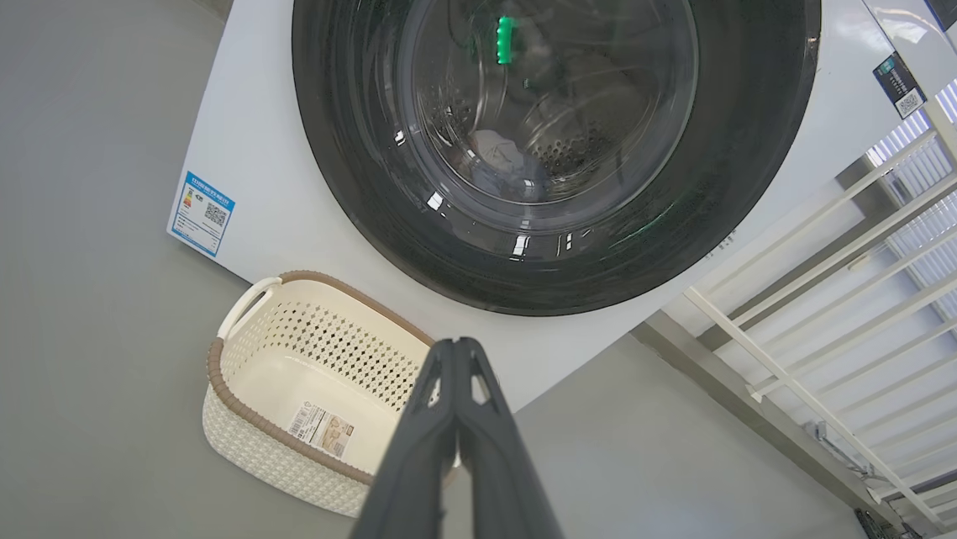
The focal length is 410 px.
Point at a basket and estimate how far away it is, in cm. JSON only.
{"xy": [318, 356], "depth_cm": 58.8}
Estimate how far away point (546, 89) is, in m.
0.442
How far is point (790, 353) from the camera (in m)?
1.596
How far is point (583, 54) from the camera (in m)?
0.414
